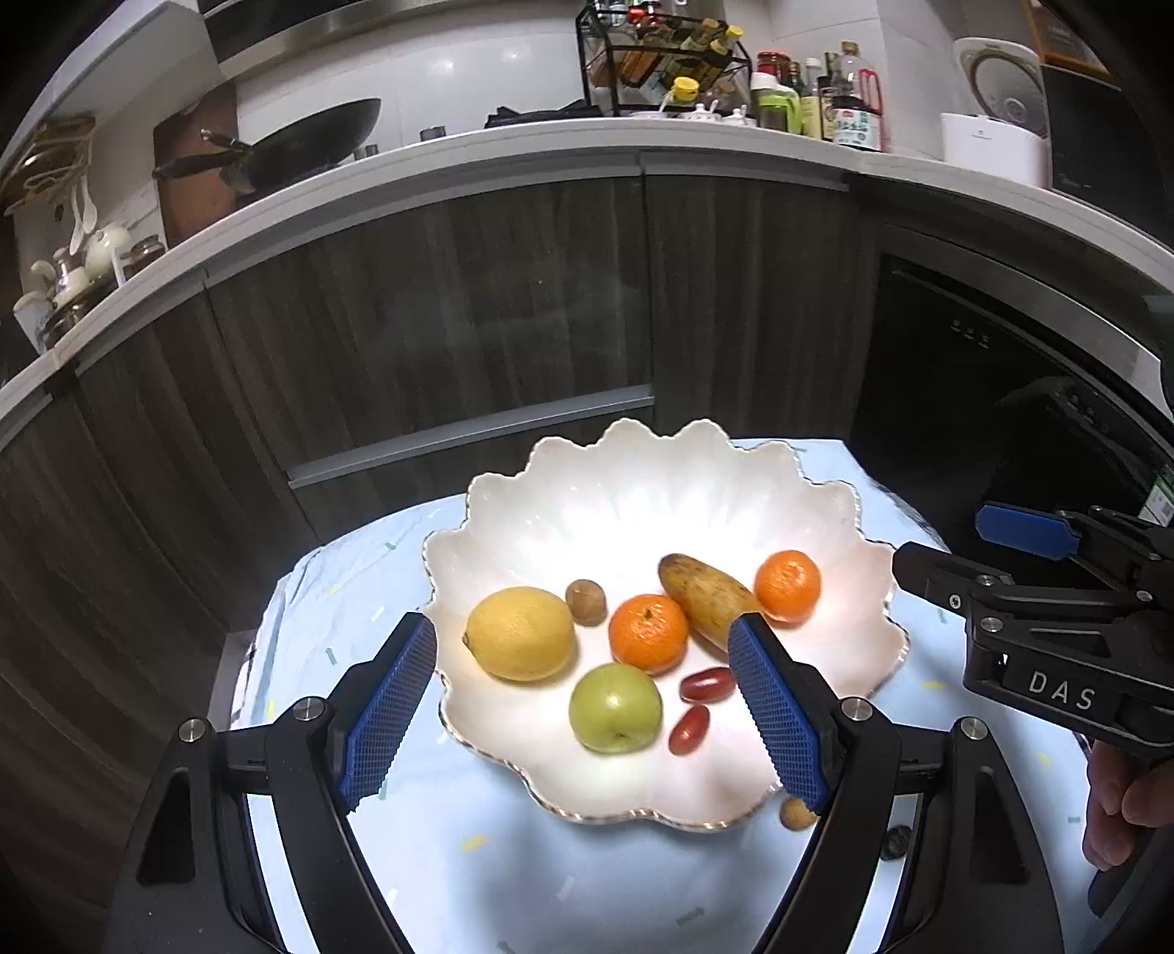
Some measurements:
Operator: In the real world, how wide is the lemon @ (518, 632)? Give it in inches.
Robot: 2.4 inches
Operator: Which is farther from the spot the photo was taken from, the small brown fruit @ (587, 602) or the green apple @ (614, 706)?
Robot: The small brown fruit
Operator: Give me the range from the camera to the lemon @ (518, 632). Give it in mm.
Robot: 225 millimeters
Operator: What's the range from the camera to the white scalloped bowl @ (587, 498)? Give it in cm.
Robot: 33.9 centimeters
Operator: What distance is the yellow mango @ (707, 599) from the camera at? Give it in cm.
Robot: 23.6 centimeters
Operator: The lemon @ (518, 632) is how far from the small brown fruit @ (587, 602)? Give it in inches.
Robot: 2.3 inches
